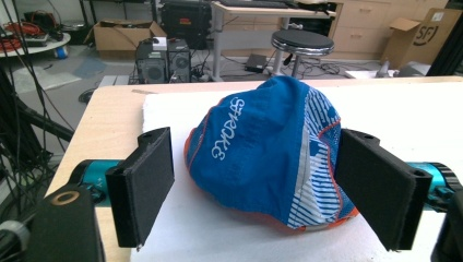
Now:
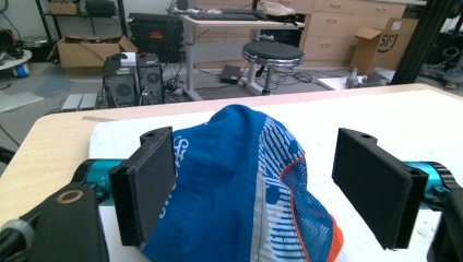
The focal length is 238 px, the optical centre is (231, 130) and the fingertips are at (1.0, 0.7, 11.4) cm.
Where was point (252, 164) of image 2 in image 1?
[299, 118]
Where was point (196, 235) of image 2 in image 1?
[251, 172]
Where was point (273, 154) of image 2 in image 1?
[314, 117]
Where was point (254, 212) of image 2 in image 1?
[300, 155]
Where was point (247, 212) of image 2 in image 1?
[294, 155]
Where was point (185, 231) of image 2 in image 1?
[242, 169]
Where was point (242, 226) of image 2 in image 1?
[290, 165]
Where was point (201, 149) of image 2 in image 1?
[255, 107]
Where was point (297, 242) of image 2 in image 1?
[332, 186]
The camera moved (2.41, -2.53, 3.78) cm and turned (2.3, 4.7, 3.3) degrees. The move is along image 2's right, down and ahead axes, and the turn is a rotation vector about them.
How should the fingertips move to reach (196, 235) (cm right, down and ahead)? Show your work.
Same point in image 1: (251, 172)
Lens distortion: small
Corrected for the turn = (251, 172) rotated by (-2.3, -4.7, -3.3) degrees = (234, 181)
Disparity in y = 181 - 235 = -54 px
Pixels from centre = 181 - 130 = 51 px
Depth = (focal length * move down - pixels from centre * move ahead) / disparity = (238 * (-2.53) - 51 * 3.78) / (-54) = (-602.14 - 192.78) / (-54) = -794.92 / (-54) = 14.7 cm
Right of the camera = (x - centre x) * depth / focal length = (196 - 231) * 14.7 / 238 = -2.2 cm
Down from the camera = (y - centre y) * depth / focal length = (235 - 130) * 14.7 / 238 = 6.5 cm
From the fingertips = (right, down, depth) - fingertips = (-2.2, 6.5, 14.7) - (1.0, 0.7, 11.4) = (-3.2, 5.8, 3.3) cm
Between the fingers? no
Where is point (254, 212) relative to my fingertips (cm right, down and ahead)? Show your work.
Same point in image 1: (300, 155)
Lens distortion: small
Corrected for the turn = (300, 155) rotated by (-2.3, -4.7, -3.3) degrees = (281, 161)
Disparity in y = 161 - 212 = -51 px
Pixels from centre = 161 - 130 = 31 px
Depth = (focal length * move down - pixels from centre * move ahead) / disparity = (238 * (-2.53) - 31 * 3.78) / (-51) = (-602.14 - 117.18) / (-51) = -719.32 / (-51) = 14.1 cm
Right of the camera = (x - centre x) * depth / focal length = (254 - 231) * 14.1 / 238 = 1.4 cm
Down from the camera = (y - centre y) * depth / focal length = (212 - 130) * 14.1 / 238 = 4.9 cm
From the fingertips = (right, down, depth) - fingertips = (1.4, 4.9, 14.1) - (1.0, 0.7, 11.4) = (0.4, 4.2, 2.7) cm
Between the fingers? no
